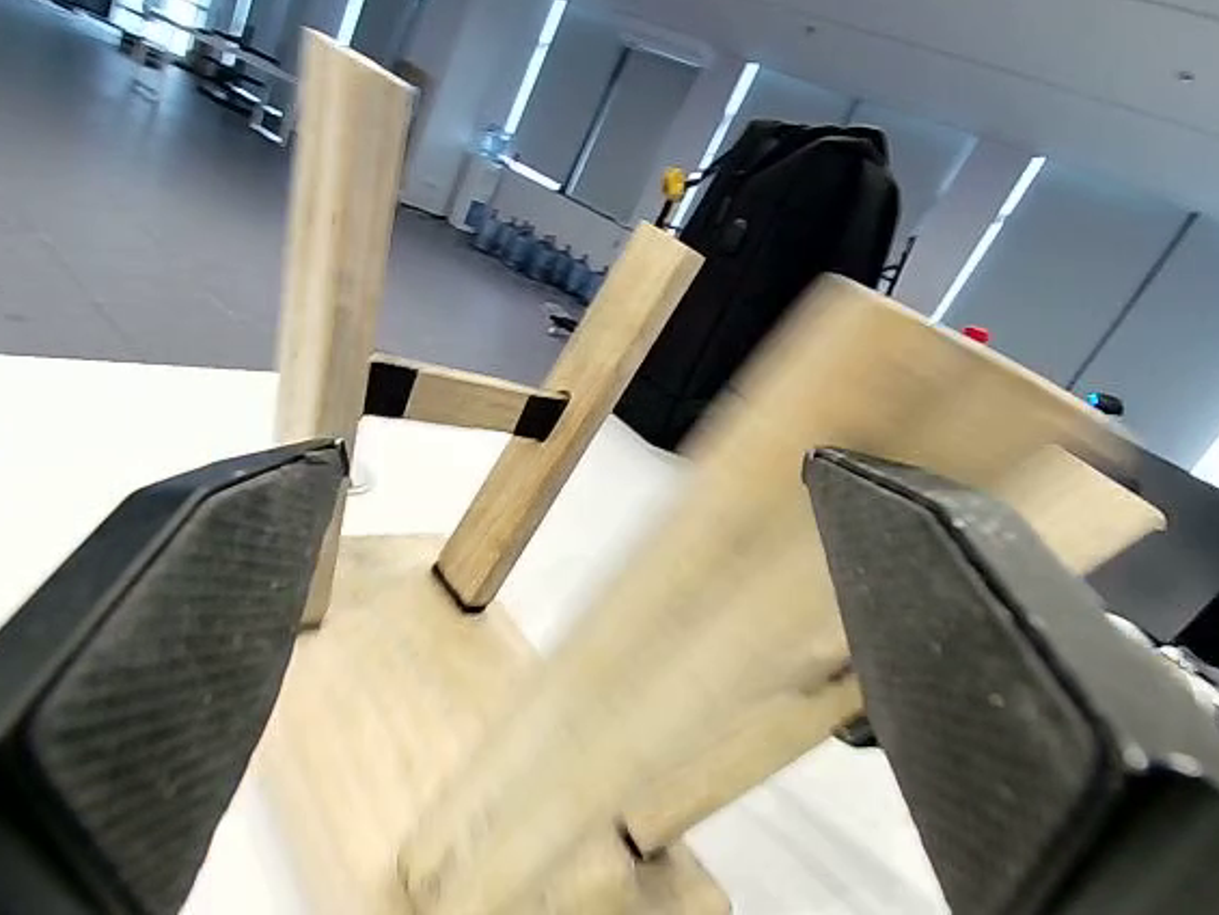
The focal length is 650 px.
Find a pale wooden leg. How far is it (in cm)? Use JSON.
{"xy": [650, 277], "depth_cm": 30.6}
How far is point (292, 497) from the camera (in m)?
0.084
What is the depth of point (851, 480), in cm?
8.5
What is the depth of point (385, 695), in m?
0.291
